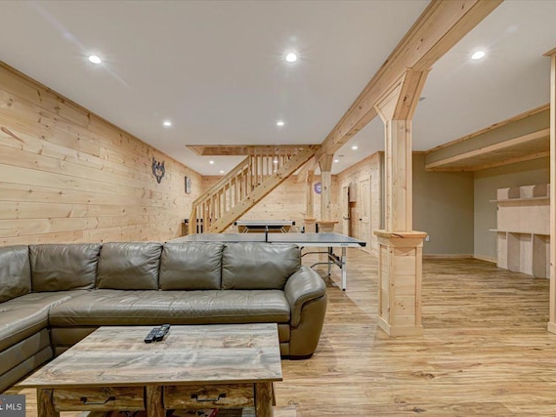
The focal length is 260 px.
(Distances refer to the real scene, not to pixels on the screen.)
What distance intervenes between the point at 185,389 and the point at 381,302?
85.6 inches

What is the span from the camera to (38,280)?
2.46m

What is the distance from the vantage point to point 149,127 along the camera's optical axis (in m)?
4.41

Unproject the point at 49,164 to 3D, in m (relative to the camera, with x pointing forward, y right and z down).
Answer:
(3.00, -2.67, -0.51)

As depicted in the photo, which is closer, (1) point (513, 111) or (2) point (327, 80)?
(2) point (327, 80)

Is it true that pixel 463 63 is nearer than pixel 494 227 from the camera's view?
Yes

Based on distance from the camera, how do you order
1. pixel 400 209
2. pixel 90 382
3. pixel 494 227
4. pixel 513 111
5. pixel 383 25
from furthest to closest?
pixel 494 227 → pixel 513 111 → pixel 400 209 → pixel 383 25 → pixel 90 382

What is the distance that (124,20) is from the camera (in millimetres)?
1934

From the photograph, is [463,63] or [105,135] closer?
[463,63]

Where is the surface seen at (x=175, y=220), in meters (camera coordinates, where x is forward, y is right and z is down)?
(7.32, -2.90, 0.33)

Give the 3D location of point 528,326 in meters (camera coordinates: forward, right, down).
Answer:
(2.80, 2.58, 1.22)

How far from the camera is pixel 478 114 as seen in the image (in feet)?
13.3

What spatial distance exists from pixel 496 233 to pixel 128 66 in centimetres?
750

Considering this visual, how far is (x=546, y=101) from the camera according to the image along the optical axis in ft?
11.6

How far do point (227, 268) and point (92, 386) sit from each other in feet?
5.06

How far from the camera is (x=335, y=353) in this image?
7.44 feet

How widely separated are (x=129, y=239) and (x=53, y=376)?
12.7 feet

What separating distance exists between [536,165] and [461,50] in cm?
426

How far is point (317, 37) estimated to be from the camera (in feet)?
7.13

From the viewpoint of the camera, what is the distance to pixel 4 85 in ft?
8.14

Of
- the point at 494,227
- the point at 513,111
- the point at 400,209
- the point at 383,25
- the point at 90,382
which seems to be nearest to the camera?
the point at 90,382

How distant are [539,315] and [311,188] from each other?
511cm

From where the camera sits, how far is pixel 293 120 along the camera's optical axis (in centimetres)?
418
